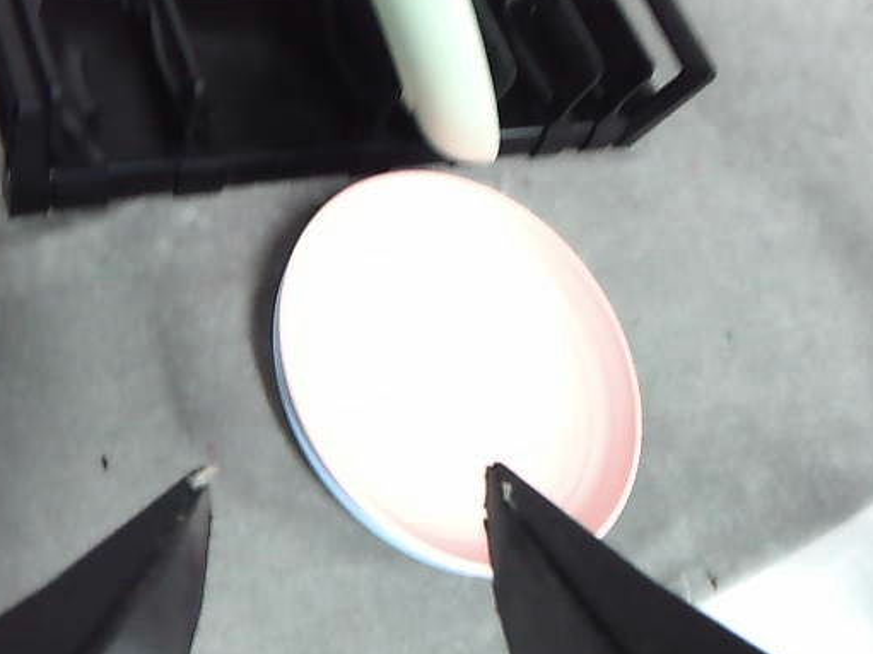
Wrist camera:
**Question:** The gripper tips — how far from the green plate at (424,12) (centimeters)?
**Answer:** 22.9

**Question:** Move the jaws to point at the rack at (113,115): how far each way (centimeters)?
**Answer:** 11.3 left, then 2.6 up

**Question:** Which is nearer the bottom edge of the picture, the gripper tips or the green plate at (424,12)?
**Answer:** the gripper tips

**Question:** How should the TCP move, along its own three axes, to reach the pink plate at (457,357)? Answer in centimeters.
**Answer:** 5.6 right, then 9.8 down, then 26.6 forward

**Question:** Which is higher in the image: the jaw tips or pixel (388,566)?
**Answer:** the jaw tips

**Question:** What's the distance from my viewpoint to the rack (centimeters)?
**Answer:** 36.9

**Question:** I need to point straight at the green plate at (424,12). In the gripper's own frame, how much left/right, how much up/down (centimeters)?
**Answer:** 2.8 right, then 7.2 up

